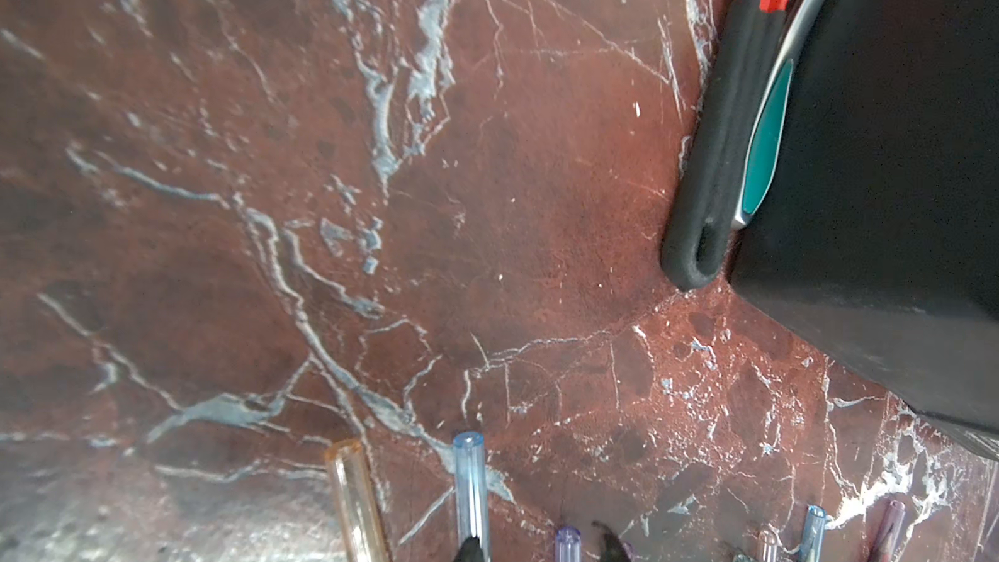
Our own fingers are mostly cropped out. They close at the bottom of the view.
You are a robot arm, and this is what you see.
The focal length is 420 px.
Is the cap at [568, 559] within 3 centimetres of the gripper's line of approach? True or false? False
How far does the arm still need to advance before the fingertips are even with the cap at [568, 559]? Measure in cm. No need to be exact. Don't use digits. Four centimetres
